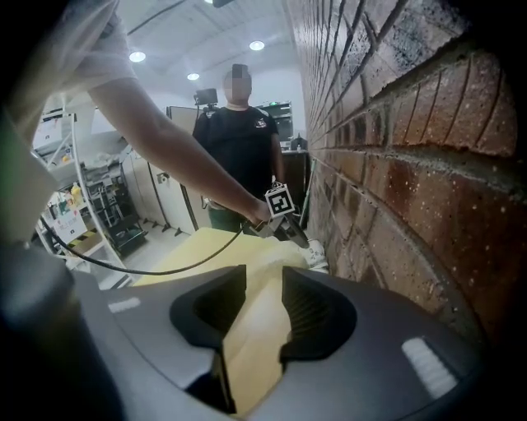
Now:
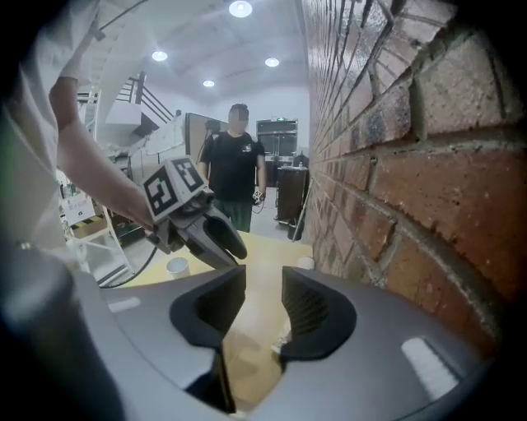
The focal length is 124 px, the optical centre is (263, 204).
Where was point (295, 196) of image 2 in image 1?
[296, 182]
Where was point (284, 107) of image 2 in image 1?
[275, 91]
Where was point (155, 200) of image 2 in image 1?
moved
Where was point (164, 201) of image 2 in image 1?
moved
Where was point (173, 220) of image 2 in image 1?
moved
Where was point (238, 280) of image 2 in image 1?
on the gripper
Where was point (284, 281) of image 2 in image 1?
on the gripper
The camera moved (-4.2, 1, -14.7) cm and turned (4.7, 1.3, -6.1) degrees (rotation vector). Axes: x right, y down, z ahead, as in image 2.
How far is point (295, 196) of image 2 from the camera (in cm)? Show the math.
Match in image 1: (296, 182)
Lens distortion: small
Without the rotation = (296, 182) rotated by (-4.7, -1.3, 6.1) degrees = (294, 196)
Shift in x = 294 − 295 = -1 px, too small to triangulate
Depth by eye ≈ 198.2 cm
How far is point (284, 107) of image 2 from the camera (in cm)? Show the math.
Match in image 1: (275, 91)
Lens distortion: too large to triangulate
Depth by eye ≈ 434.4 cm
